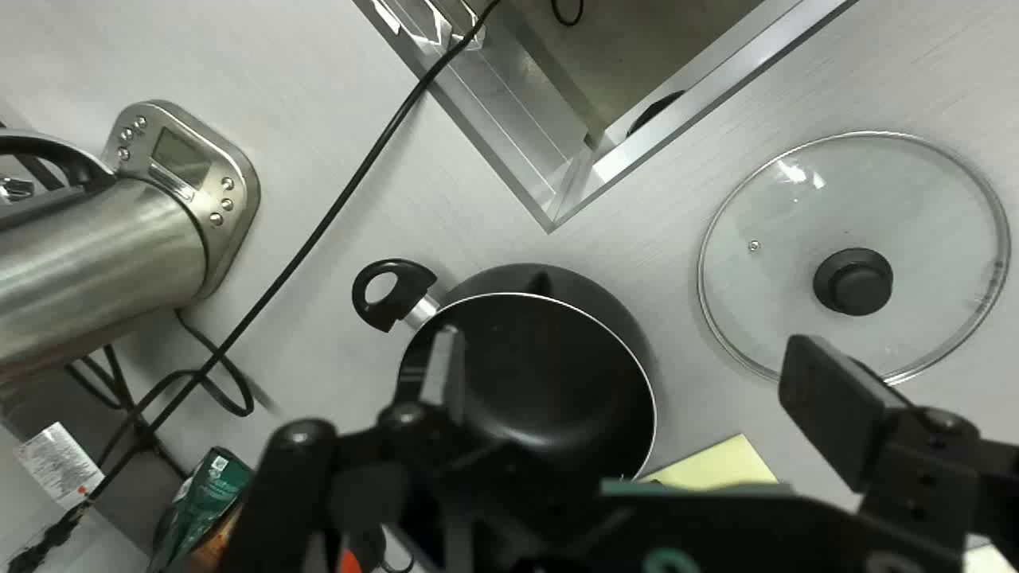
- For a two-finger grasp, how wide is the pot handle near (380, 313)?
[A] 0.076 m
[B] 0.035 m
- A
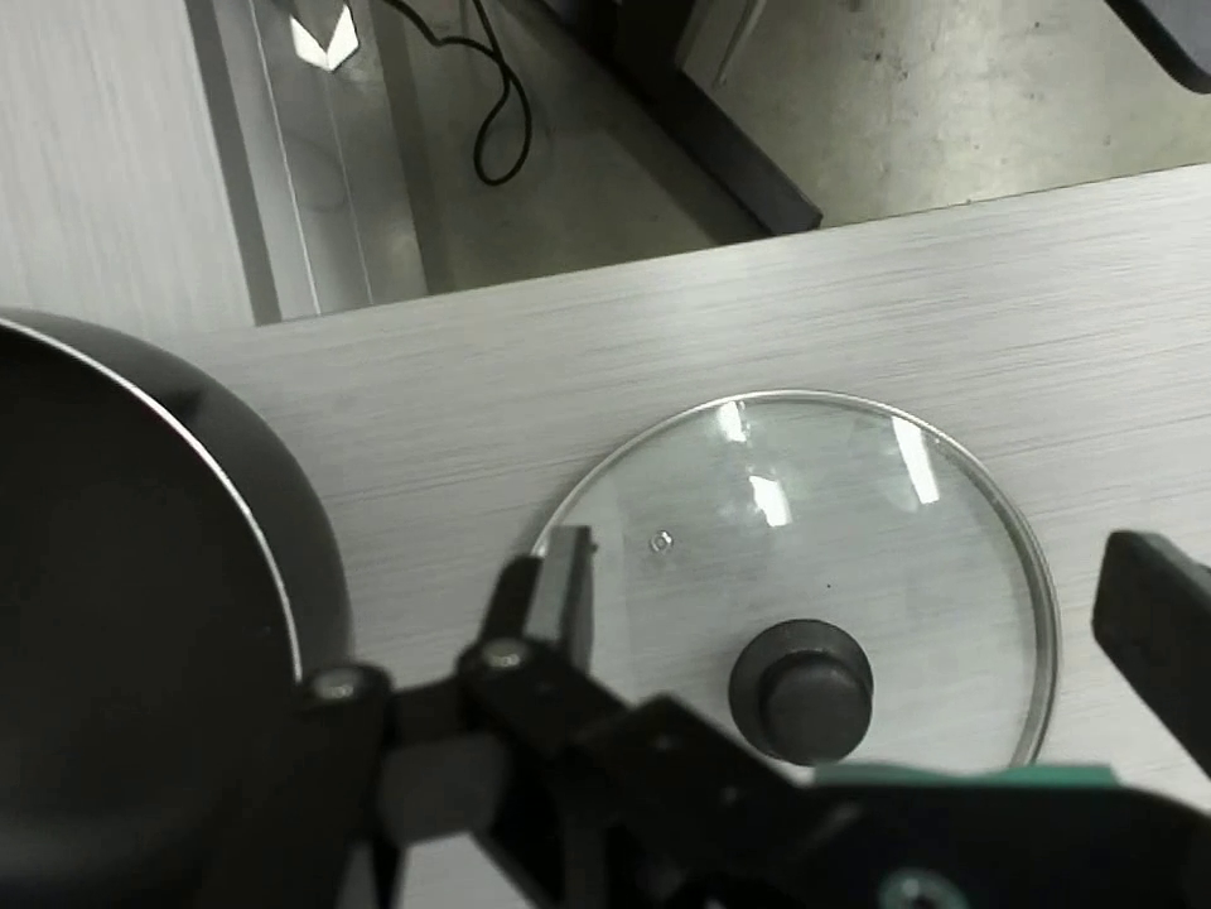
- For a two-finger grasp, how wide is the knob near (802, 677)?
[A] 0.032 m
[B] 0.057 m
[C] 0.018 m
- B
